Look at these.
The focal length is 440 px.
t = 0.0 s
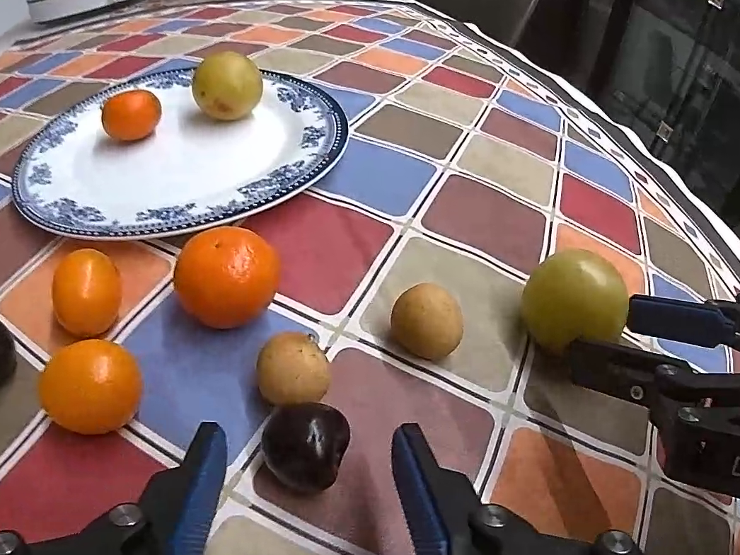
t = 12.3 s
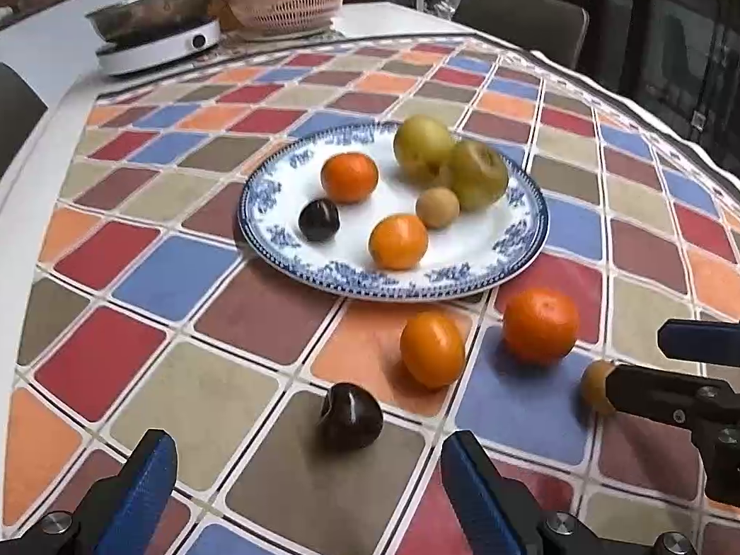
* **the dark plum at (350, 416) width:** 1.0 inches
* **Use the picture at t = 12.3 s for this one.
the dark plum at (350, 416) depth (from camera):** 6.7 inches
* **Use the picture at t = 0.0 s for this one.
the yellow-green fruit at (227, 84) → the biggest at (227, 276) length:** 6.4 inches
